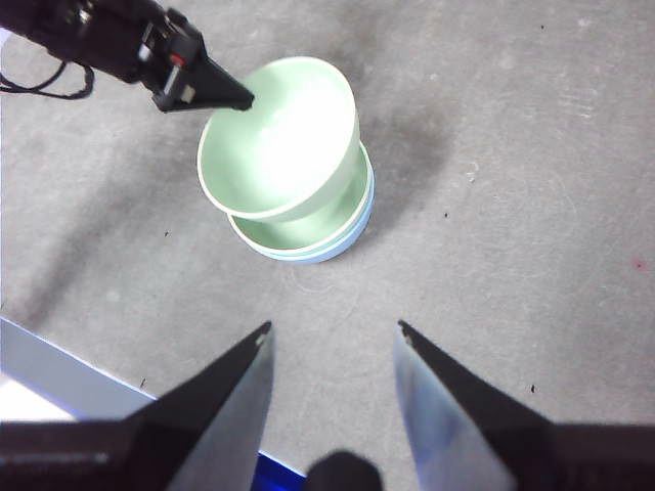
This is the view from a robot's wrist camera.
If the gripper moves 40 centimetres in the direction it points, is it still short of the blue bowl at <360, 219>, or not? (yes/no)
no
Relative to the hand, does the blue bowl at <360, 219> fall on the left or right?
right
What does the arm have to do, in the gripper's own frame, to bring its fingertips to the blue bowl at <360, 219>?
right 2.2 centimetres / down 5.0 centimetres / forward 25.9 centimetres
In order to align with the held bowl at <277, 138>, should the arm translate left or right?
left
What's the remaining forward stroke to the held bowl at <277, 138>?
about 29.1 centimetres
